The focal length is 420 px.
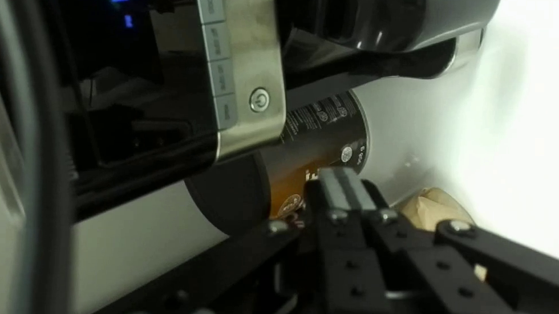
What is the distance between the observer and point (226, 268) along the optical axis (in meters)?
0.101

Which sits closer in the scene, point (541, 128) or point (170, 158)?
point (170, 158)

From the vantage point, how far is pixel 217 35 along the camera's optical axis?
0.627 ft

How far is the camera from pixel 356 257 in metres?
0.101

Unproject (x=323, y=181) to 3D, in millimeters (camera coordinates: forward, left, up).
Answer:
(160, -16, -9)

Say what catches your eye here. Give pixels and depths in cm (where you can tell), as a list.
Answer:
- steel band (250, 32)
- power button (259, 100): 21.2 cm

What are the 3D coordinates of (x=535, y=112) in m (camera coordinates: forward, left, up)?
(0.353, -0.209, 0.037)

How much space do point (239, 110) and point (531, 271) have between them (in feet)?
0.454

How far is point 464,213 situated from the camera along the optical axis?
0.430m

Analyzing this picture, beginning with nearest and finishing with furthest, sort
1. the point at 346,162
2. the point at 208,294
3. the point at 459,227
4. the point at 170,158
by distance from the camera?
the point at 208,294 < the point at 459,227 < the point at 170,158 < the point at 346,162

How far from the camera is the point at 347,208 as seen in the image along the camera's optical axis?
138 mm

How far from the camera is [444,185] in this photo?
0.444 metres

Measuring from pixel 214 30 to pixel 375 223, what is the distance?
4.54 inches

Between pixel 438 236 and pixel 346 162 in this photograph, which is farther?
pixel 346 162

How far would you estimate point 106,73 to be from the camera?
167mm

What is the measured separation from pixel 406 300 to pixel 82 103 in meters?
0.137

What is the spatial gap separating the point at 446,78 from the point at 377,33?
0.209m

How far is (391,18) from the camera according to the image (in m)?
0.213
